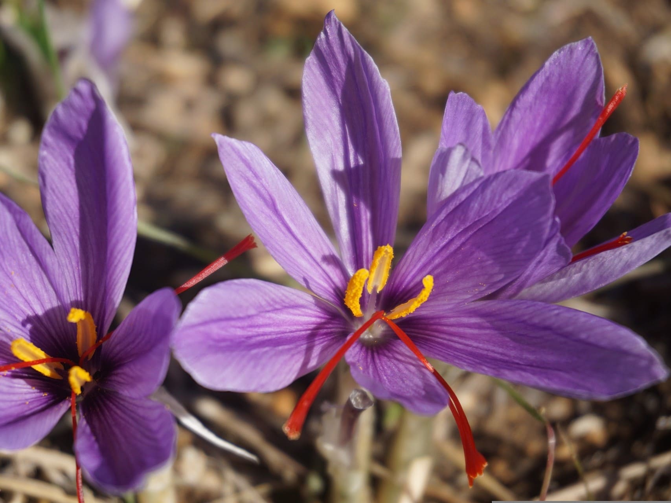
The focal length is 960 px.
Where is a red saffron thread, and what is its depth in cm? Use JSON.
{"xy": [454, 408], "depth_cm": 13.3}
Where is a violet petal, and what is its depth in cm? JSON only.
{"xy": [353, 142], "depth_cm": 14.0}
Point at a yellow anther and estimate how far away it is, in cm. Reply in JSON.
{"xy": [34, 355], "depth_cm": 12.9}
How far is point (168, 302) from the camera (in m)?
0.117
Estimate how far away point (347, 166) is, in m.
0.141
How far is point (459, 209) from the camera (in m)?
0.130
